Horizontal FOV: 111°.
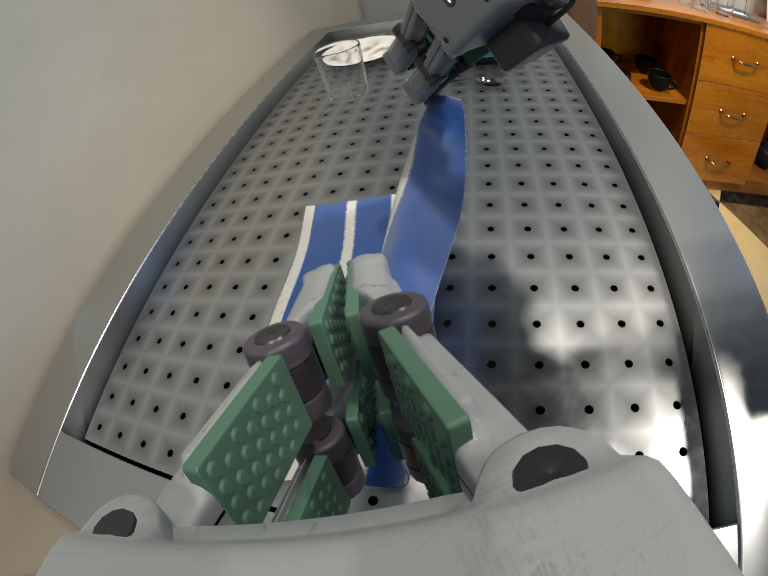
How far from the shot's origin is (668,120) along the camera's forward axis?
4.234ft

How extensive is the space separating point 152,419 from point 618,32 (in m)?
1.990

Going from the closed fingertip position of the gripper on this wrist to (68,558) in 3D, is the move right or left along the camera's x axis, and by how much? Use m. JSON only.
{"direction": "left", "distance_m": 0.034}

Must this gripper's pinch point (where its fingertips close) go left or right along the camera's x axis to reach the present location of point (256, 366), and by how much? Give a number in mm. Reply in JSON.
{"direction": "left", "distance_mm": 20}

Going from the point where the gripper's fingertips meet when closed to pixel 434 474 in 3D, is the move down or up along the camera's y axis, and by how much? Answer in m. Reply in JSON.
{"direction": "down", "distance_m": 0.020}

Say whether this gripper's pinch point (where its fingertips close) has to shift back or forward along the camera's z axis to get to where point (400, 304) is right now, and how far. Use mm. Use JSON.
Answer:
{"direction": "back", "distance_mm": 43}

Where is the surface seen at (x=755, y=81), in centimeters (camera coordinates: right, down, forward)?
(142.8, -79.4, 88.7)

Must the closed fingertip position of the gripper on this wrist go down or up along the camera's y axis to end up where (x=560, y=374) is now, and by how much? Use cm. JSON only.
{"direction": "down", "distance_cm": 4.4}

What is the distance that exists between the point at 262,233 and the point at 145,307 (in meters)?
0.165

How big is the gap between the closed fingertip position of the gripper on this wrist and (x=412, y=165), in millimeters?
155

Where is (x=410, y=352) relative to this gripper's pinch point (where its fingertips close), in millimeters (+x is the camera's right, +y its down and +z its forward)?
(11, -8, -60)

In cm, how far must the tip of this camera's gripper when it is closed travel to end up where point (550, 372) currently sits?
19.4

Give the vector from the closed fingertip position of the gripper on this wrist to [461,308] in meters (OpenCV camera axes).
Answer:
(0.070, -0.002, 0.191)

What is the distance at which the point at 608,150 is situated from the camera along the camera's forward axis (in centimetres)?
41.3

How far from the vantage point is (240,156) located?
0.575 metres

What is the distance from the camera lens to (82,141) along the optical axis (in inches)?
15.01

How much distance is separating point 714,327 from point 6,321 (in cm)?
66.2

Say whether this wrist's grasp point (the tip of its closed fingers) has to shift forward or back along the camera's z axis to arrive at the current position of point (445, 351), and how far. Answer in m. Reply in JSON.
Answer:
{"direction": "back", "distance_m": 0.053}

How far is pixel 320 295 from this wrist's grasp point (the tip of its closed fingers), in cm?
2.9

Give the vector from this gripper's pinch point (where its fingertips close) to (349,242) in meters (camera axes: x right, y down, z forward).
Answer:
(-0.028, -0.065, 0.265)
